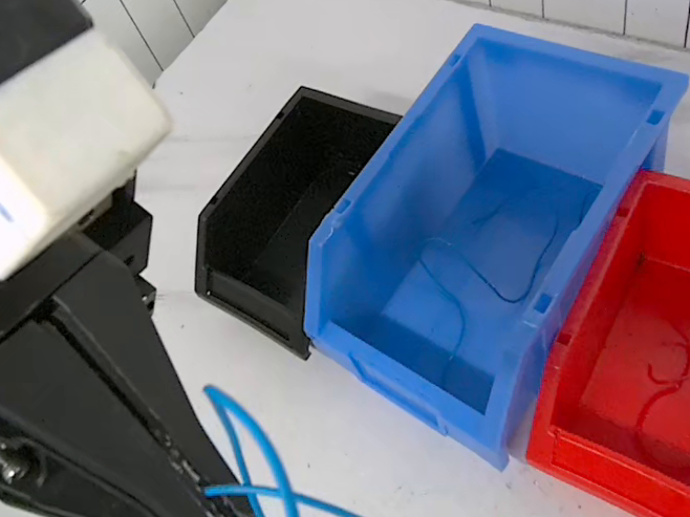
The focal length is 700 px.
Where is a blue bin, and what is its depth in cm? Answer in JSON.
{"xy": [450, 251], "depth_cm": 54.8}
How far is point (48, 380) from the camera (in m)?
0.152
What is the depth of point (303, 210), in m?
0.622
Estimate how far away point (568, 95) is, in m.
0.491
